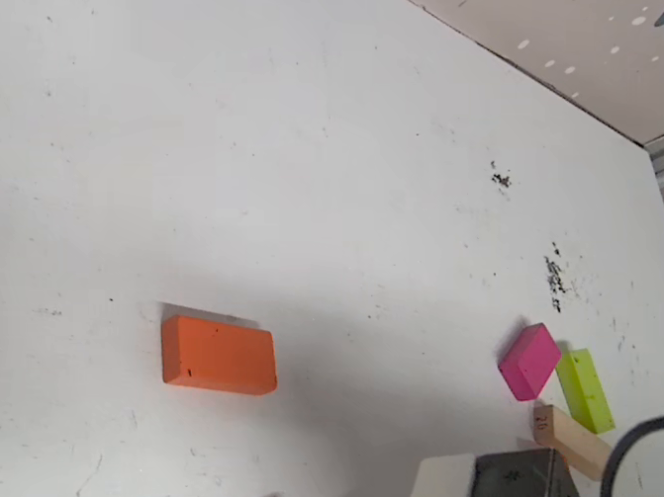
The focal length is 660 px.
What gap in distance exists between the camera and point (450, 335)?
1.625 feet

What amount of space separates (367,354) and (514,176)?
0.949 ft

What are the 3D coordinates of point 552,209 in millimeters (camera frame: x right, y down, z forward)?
(185, -28, 684)

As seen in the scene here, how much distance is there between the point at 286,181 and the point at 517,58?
44.0cm

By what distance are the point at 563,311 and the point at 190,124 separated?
378mm

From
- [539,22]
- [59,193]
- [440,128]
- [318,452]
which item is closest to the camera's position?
[59,193]

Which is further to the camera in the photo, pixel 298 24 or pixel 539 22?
pixel 539 22

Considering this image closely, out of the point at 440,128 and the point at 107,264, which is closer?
the point at 107,264

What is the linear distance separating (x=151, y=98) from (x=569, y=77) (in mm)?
580

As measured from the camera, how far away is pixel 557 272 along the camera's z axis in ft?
2.123

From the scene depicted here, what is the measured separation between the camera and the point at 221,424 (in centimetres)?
32.1

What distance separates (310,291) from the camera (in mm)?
407

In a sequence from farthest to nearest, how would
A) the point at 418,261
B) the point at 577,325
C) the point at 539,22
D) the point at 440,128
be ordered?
the point at 539,22 > the point at 577,325 > the point at 440,128 > the point at 418,261

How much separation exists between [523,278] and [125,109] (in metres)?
0.369

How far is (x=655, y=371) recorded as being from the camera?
0.716 meters

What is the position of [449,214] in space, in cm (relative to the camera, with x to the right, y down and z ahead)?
(8.1, -2.1, 55.4)

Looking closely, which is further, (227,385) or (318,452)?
(318,452)

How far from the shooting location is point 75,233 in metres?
0.299

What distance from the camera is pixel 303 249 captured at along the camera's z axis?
41.5 cm

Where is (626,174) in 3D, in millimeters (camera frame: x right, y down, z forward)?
(299, -69, 846)

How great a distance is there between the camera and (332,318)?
0.413 m

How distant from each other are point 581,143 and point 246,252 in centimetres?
50.9

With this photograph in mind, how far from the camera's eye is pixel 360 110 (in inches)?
20.36
